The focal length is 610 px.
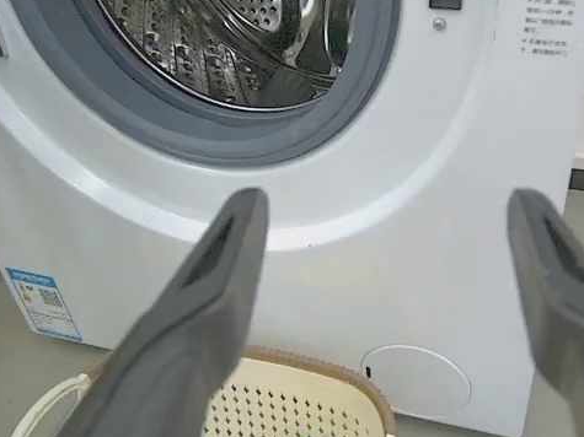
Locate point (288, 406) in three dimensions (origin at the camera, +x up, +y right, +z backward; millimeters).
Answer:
(-183, -2, -604)

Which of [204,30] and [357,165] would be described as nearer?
[357,165]

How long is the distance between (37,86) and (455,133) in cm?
38.7

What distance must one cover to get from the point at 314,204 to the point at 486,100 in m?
0.19

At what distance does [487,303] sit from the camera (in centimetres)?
51.2

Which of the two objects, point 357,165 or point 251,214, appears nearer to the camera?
point 251,214

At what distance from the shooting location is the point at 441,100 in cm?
43.2

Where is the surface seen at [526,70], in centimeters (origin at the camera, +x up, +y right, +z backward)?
(9.7, 15.4, -37.5)

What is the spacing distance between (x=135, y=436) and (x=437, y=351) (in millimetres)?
531

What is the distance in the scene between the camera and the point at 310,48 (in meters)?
0.86

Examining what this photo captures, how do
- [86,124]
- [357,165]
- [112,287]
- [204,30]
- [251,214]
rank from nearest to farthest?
[251,214], [357,165], [86,124], [112,287], [204,30]

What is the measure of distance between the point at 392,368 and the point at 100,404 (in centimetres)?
56.2

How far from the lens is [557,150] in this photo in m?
0.40

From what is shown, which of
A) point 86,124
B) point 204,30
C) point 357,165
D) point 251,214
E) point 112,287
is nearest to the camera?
point 251,214

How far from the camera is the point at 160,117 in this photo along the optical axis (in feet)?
1.86

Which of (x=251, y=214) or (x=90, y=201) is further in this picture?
(x=90, y=201)

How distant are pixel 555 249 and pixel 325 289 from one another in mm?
483

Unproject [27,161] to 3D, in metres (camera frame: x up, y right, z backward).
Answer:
(0.057, -0.255, -0.620)

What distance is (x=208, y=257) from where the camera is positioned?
9.9 cm

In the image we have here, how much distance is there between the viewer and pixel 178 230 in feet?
1.99

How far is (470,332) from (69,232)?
419 millimetres

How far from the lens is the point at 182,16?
0.81 metres

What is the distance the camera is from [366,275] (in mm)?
543
